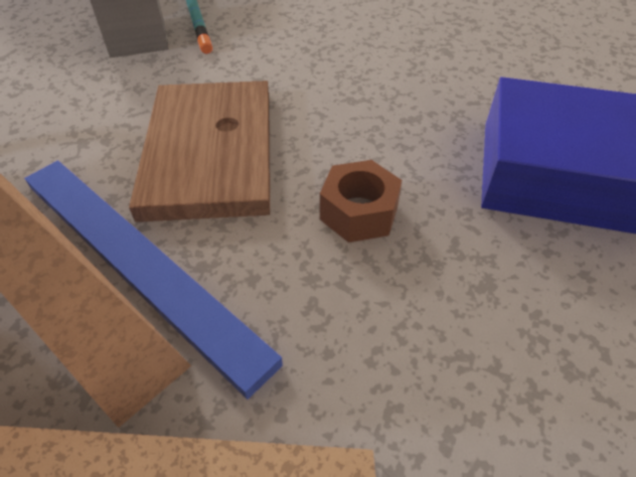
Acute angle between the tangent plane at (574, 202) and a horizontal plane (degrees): 90
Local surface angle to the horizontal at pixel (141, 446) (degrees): 15
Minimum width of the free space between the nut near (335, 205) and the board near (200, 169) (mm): 27
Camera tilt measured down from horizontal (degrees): 50
